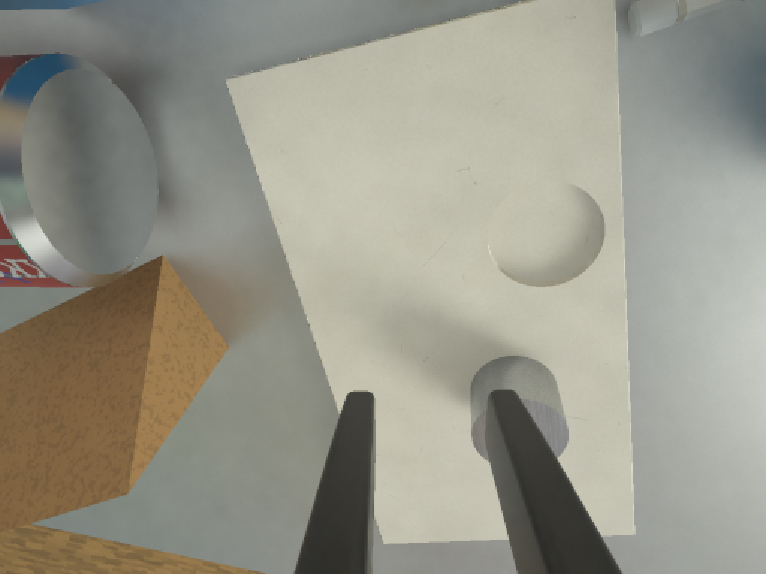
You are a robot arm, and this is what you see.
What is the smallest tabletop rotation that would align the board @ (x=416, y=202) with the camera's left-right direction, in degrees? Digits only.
77
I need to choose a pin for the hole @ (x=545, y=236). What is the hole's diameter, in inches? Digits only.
1.4
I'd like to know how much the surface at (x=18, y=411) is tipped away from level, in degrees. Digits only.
59
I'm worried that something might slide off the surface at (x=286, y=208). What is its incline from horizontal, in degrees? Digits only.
0
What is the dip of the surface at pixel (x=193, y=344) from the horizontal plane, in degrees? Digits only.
90
